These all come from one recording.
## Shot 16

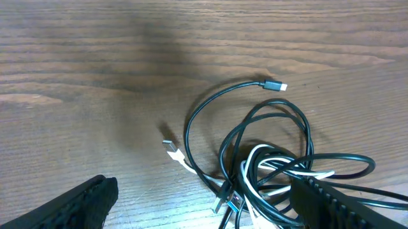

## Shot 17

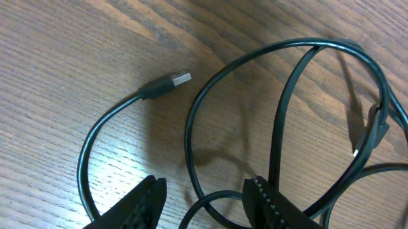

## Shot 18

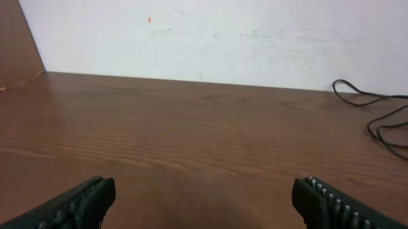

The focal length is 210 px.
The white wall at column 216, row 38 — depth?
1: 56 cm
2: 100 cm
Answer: 1
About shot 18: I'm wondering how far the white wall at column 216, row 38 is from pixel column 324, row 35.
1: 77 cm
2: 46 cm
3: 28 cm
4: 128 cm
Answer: 3
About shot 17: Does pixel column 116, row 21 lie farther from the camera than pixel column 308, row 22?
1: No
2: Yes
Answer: 1
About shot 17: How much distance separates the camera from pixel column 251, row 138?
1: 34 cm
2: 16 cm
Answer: 2
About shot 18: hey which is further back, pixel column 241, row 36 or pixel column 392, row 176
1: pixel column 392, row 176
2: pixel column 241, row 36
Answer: 2
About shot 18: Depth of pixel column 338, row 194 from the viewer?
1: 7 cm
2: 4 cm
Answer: 1
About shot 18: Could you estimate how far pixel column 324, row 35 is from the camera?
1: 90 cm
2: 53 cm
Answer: 2
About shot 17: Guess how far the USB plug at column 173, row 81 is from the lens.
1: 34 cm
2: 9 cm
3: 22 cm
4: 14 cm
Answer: 4
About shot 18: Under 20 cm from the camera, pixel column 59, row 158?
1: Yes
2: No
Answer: 2
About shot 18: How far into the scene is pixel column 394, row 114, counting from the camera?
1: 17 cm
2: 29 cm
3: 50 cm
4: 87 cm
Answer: 3
